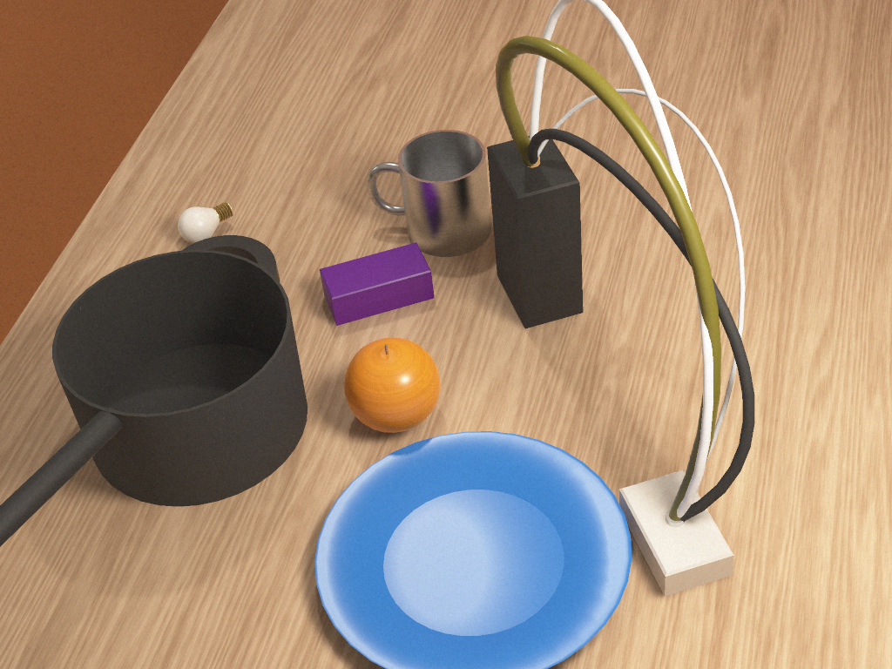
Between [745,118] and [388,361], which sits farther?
[745,118]

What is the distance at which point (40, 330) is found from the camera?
140.1 centimetres

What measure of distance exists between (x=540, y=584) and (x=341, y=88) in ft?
2.386

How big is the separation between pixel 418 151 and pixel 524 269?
20.6 centimetres

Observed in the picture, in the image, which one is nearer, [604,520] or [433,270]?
[604,520]

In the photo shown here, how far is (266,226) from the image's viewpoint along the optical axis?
4.873 ft

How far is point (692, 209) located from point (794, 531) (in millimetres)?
407

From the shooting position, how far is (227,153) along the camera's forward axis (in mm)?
1581

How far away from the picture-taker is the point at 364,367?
1.226 meters

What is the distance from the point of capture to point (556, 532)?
116.9 cm

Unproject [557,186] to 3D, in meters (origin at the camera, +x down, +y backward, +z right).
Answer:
(-0.126, -1.243, 0.095)

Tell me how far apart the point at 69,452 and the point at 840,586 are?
59.8 cm

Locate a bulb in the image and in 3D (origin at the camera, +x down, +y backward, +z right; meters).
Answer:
(202, 221), at (-0.112, -1.451, -0.242)

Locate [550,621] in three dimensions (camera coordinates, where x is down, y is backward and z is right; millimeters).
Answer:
(217, -1103, 79)

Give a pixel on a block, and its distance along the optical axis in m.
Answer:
(376, 283), 1.355 m

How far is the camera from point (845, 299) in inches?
52.73

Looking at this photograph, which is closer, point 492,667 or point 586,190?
point 492,667

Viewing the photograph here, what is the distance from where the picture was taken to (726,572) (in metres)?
1.123

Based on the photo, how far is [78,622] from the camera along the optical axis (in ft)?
3.774
